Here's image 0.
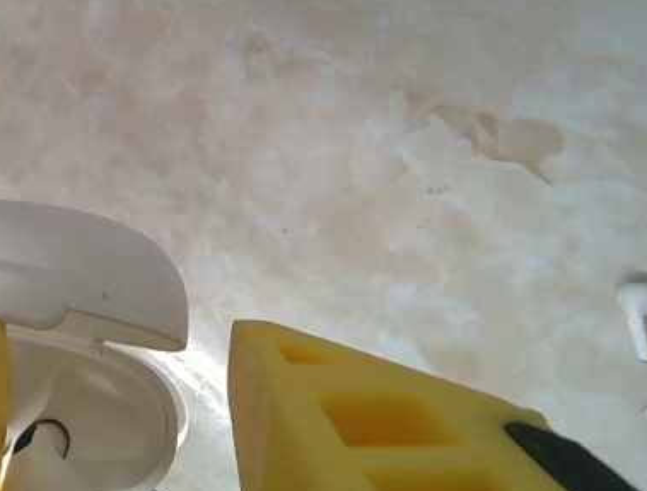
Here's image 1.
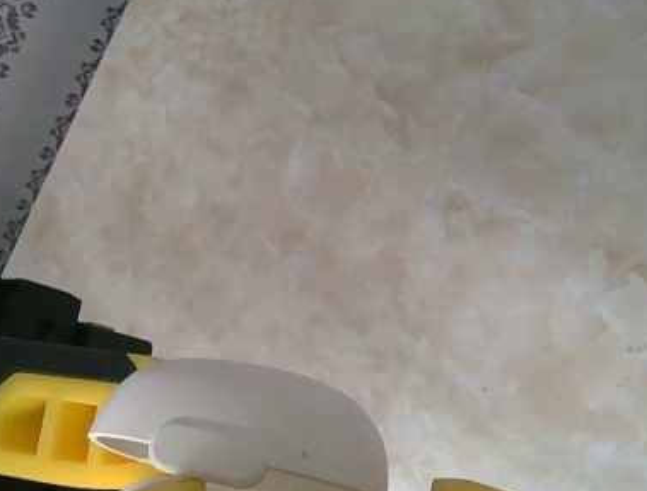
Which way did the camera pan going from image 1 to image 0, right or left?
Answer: right
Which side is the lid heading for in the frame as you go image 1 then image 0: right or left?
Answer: left
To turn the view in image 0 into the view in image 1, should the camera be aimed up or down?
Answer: up
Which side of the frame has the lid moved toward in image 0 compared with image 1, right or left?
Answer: left
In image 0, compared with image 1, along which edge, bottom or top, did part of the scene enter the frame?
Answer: bottom
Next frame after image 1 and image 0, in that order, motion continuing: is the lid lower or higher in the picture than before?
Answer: higher
